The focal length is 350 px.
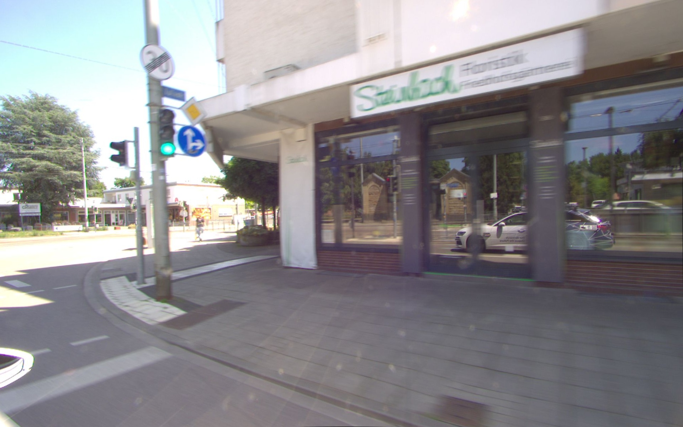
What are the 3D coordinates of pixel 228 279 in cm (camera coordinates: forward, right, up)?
(787, -255, -129)

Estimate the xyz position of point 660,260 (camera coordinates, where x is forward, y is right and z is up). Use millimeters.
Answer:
(4977, 4535, -558)

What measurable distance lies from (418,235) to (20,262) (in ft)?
48.3

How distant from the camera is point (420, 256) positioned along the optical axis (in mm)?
6673

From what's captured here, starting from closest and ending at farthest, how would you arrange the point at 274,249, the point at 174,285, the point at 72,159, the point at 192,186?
the point at 174,285
the point at 274,249
the point at 72,159
the point at 192,186

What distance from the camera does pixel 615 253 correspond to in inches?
207

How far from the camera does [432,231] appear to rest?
675 cm

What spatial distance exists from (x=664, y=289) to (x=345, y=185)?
5.76 metres

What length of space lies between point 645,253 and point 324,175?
240 inches

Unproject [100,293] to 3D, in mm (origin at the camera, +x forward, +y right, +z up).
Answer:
(7315, -5051, -1467)

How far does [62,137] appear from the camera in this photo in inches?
1873

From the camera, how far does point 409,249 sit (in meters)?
6.79

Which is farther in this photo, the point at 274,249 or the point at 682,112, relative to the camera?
the point at 274,249

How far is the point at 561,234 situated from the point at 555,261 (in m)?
0.41

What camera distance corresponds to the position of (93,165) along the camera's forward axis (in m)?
50.7

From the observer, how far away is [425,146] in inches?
264

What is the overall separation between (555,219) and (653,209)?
1416 millimetres

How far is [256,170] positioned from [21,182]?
55.0 metres

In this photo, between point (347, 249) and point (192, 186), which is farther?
point (192, 186)

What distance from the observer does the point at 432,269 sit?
22.1ft

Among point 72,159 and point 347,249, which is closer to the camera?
point 347,249

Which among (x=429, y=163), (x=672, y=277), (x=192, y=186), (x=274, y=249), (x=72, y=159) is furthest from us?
(x=192, y=186)

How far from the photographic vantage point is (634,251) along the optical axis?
211 inches
